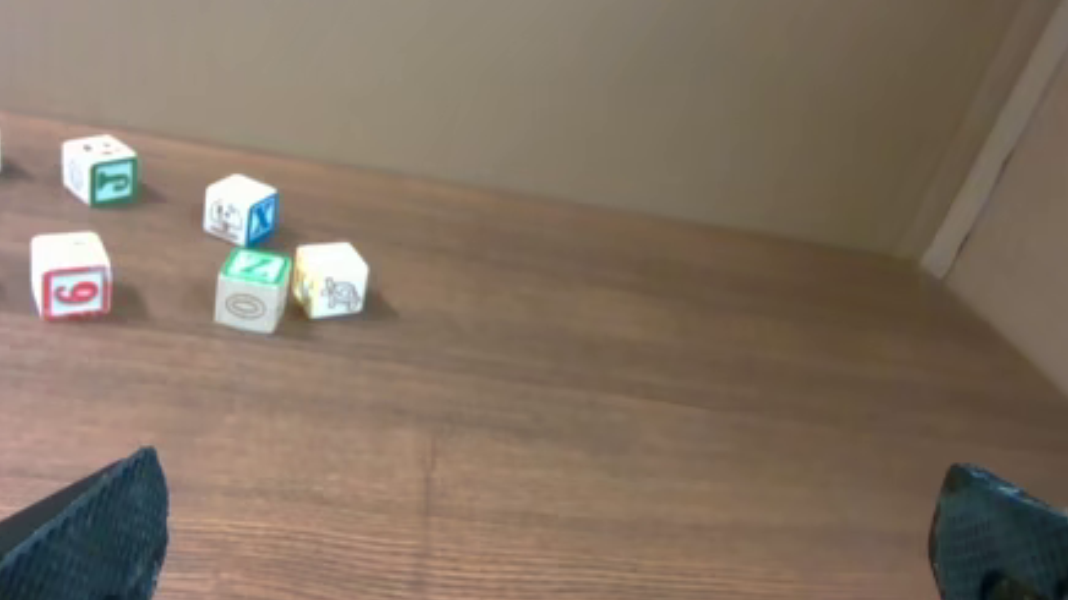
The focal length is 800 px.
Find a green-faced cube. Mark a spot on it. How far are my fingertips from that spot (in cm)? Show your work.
Where the fingertips would meet: at (549, 502), depth ≈ 9.5 cm
Green-faced cube: at (255, 273), depth ≈ 40.3 cm
Ahead = object depth − fingertip depth = 40.3 − 9.5 = 30.8 cm
Right of the fingertips ≈ -14.9 cm
Down from the fingertips ≈ -0.3 cm
Distance = √(ahead² + right² + down²) = √(30.8² + (-14.9)² + (-0.3)²) = 34.2 cm
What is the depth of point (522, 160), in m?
0.646
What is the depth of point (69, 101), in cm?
56.8
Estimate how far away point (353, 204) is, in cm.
56.4
